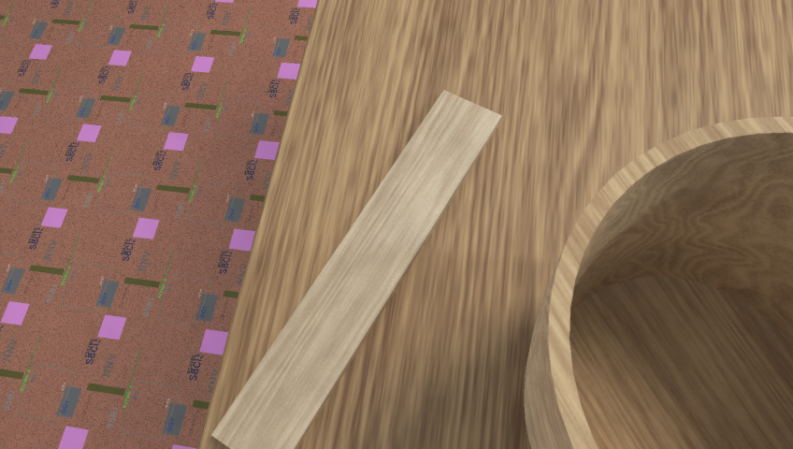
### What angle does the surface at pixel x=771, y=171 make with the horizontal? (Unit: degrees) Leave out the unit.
89

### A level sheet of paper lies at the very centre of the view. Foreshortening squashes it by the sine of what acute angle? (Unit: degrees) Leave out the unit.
66

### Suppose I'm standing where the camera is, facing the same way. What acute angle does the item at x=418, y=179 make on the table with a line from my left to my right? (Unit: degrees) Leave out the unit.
59

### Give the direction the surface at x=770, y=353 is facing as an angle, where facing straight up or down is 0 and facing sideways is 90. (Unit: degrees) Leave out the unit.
0

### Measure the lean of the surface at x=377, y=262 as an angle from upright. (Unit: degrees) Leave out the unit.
90

